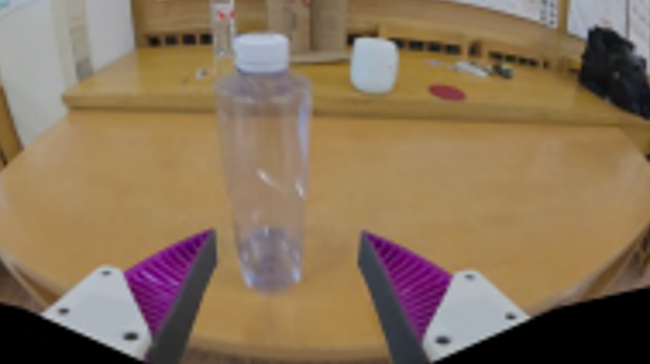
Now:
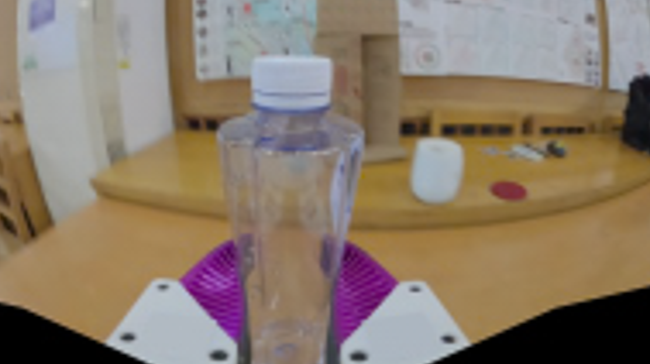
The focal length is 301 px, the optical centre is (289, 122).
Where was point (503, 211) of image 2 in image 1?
[441, 109]
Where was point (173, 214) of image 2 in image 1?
[137, 114]
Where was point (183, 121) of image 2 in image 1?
[144, 40]
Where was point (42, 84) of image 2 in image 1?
[15, 20]
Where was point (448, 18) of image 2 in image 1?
out of view
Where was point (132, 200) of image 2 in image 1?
[100, 108]
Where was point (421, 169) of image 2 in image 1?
[358, 62]
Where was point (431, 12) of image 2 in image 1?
out of view
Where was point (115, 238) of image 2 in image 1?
[86, 140]
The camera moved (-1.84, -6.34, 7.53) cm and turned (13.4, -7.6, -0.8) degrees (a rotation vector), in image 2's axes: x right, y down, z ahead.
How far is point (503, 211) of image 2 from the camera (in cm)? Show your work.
Same point in image 1: (441, 109)
Lens distortion: too large to triangulate
Depth ≈ 44.3 cm
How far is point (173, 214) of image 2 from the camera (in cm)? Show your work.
Same point in image 1: (137, 114)
Lens distortion: too large to triangulate
Depth ≈ 56.3 cm
